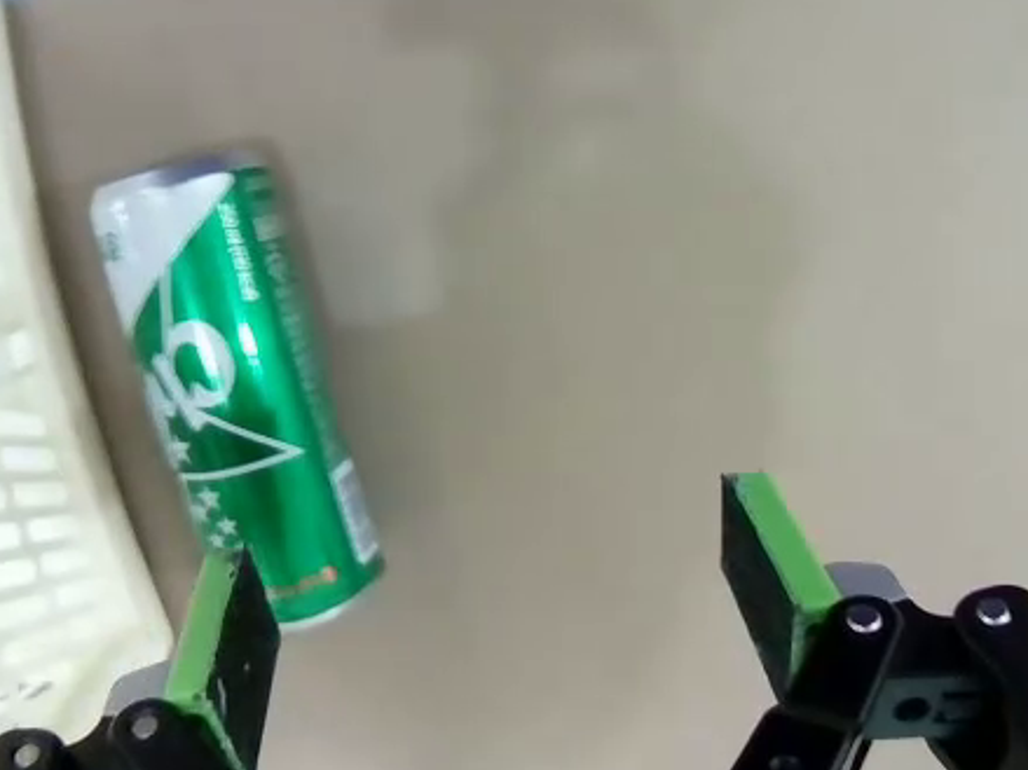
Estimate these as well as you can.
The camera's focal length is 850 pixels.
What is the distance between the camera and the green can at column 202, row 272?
0.217 m
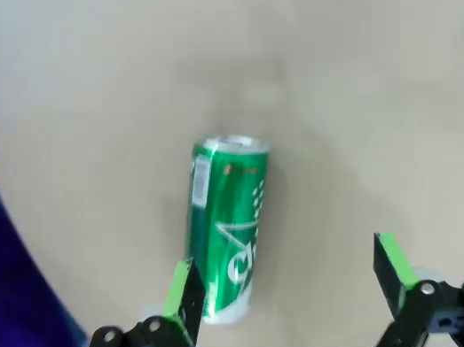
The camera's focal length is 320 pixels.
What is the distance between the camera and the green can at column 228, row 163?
0.190 m
